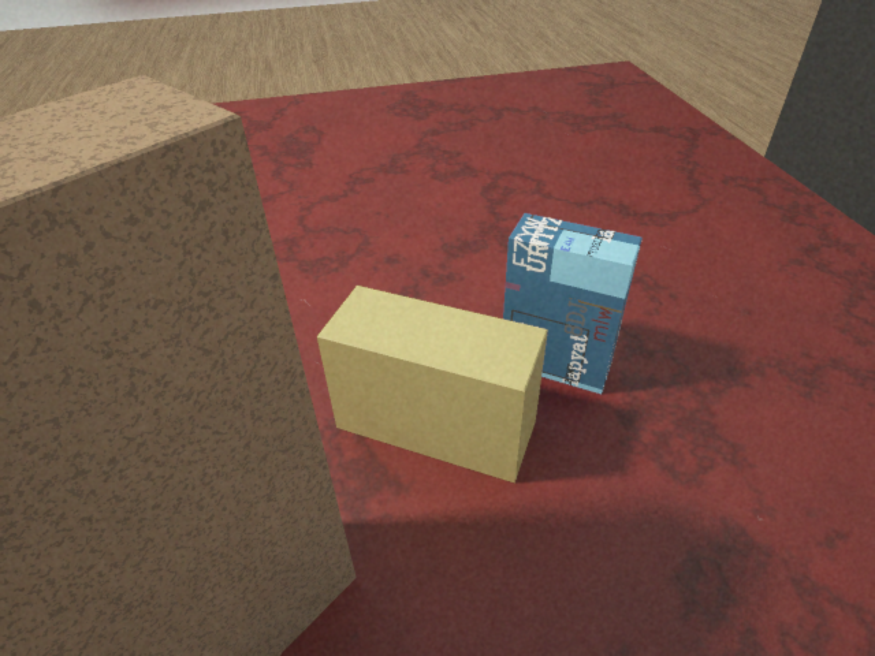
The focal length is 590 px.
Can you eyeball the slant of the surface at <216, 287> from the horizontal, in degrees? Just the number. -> 90
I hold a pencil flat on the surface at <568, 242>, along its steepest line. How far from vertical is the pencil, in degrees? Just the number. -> 89
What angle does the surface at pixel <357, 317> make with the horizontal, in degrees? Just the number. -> 0
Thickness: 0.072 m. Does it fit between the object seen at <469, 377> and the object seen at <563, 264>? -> no
